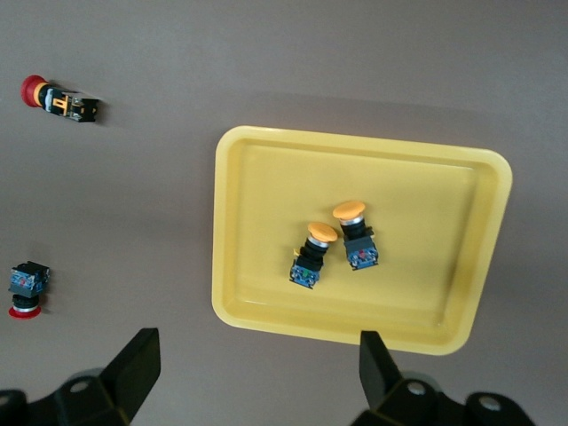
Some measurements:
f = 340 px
In the wrist camera frame, the gripper points at the yellow tray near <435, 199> by going up.
In the gripper frame, the vertical correction needed to align with the yellow-capped button near <320, 231> is 0.4 inches up.
The left-right offset of the yellow-capped button near <320, 231> with respect to the end effector is 2.1 inches to the right.
To center on the yellow tray, the arm must translate right.
The remaining forward travel before the fingers are even with the yellow-capped button near <320, 231> is 9.9 inches.
